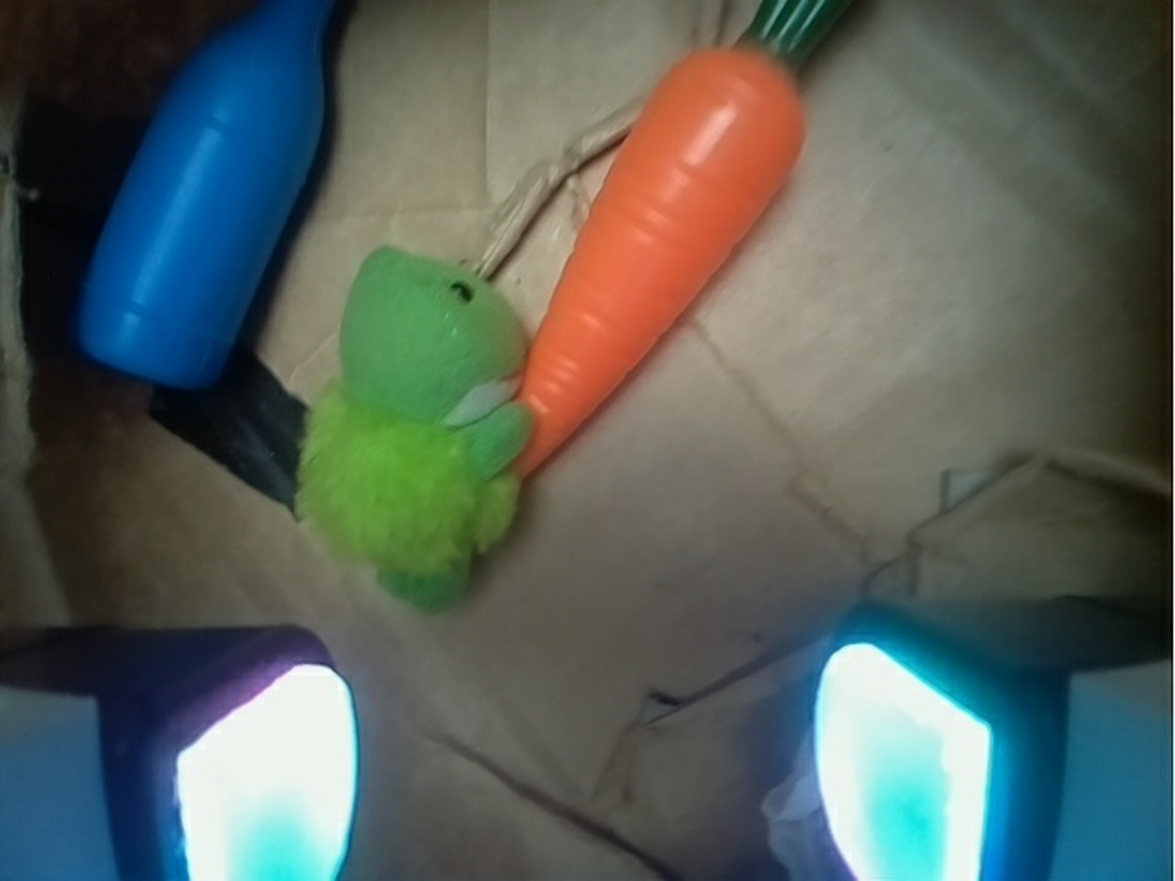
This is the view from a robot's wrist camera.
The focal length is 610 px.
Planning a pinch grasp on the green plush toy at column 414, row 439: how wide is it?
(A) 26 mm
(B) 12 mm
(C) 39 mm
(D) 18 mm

(C)

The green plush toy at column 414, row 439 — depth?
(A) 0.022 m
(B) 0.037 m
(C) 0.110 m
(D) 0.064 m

(C)

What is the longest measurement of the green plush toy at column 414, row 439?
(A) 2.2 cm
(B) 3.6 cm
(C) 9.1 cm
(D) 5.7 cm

(D)

